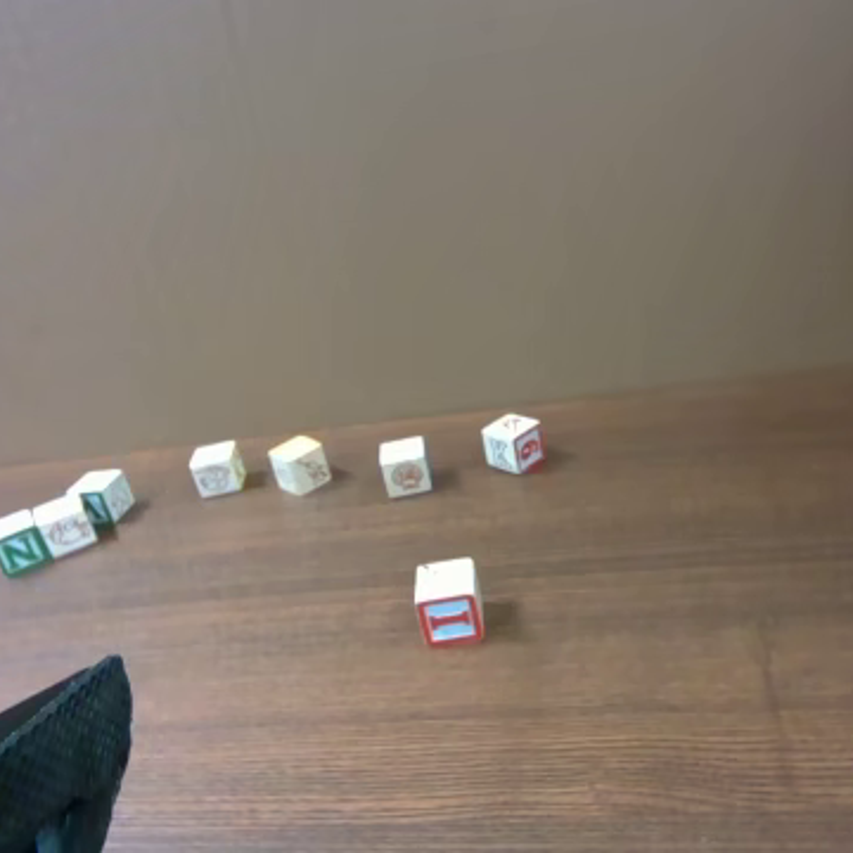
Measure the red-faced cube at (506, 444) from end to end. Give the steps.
Real span: about 3.9 cm
Opposite edges: (484, 448), (540, 440)
Span in the image = sqrt((540 - 484)^2 + (448 - 440)^2) = 57 px
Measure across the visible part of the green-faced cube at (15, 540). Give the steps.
Real span: about 4.1 cm
Opposite edges: (3, 516), (29, 569)
Span in the image = sqrt((29 - 3)^2 + (569 - 516)^2) = 59 px
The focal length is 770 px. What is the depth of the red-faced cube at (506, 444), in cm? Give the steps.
Depth = focal length * real span / span in the image = 770 * 3.9 / 57 = 52.7 cm
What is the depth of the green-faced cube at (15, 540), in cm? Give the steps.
Depth = focal length * real span / span in the image = 770 * 4.1 / 59 = 53.5 cm
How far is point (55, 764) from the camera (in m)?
0.080
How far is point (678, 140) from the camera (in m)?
0.532
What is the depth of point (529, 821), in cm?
28.7
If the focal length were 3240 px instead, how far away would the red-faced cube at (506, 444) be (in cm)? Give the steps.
Depth = focal length * real span / span in the image = 3240 * 3.9 / 57 = 221.7 cm
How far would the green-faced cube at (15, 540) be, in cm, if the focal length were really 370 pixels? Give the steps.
Depth = focal length * real span / span in the image = 370 * 4.1 / 59 = 25.7 cm
